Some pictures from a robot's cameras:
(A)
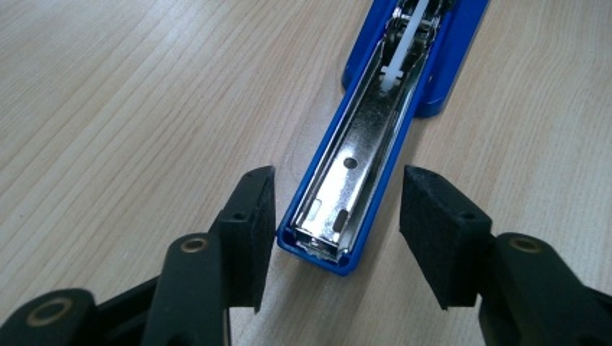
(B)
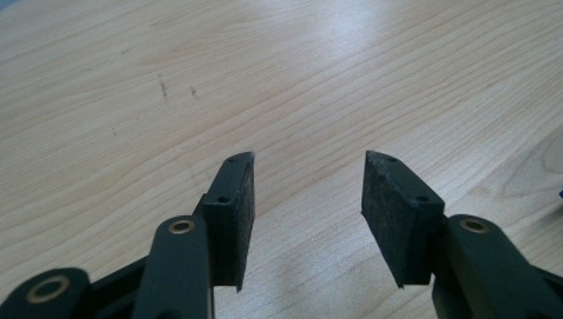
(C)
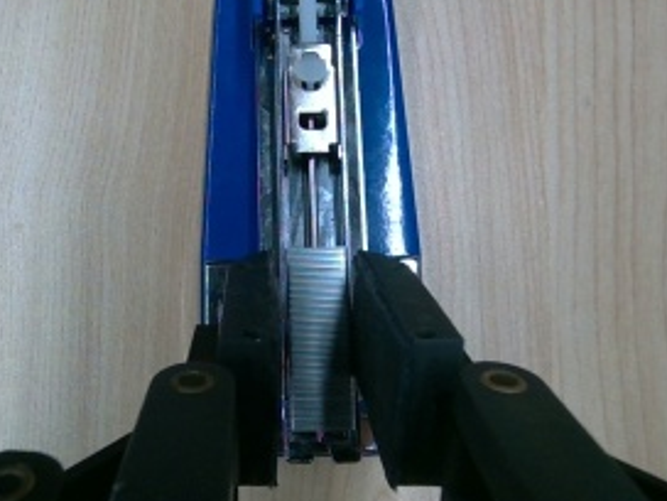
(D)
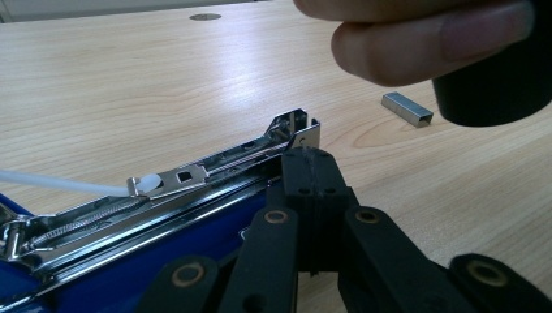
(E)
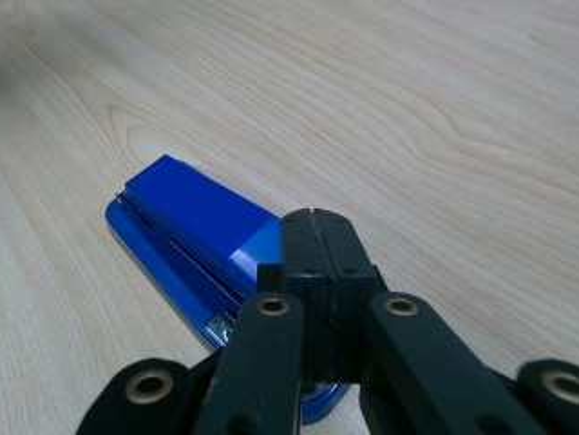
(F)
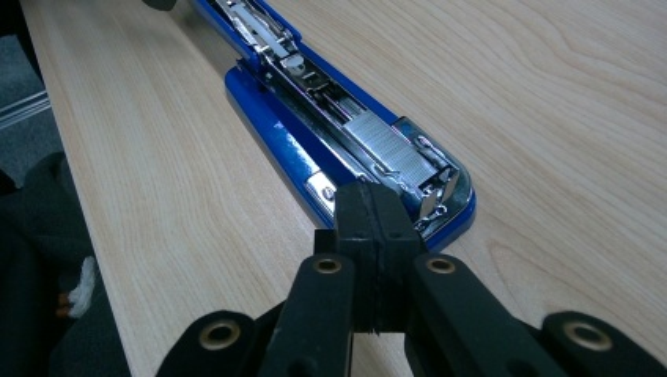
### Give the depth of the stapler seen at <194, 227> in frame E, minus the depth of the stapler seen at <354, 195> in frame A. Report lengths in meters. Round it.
0.05

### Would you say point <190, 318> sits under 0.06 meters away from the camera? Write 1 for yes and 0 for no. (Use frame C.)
0

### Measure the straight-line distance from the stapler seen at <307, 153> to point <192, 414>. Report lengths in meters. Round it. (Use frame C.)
0.07

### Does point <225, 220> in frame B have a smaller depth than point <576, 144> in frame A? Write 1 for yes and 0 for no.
1

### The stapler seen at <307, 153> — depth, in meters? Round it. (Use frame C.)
0.12

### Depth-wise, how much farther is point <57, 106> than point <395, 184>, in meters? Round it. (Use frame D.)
0.07

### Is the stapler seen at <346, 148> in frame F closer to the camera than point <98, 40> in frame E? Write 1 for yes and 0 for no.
1

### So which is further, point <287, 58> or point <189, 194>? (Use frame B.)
point <287, 58>

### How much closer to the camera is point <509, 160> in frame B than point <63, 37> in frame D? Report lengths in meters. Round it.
0.19

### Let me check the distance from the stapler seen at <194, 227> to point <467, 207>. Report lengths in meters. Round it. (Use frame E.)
0.12

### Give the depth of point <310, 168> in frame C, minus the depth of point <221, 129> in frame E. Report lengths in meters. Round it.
-0.11

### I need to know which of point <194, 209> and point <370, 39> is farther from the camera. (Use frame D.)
point <194, 209>

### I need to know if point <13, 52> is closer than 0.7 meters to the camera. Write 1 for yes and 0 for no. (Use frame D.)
1

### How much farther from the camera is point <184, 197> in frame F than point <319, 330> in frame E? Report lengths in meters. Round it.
0.07

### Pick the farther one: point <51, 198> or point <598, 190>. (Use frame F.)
point <51, 198>

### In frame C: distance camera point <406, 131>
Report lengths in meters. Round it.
0.14

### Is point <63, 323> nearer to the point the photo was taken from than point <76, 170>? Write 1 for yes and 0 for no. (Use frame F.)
0

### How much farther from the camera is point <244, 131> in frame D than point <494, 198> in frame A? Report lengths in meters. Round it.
0.05

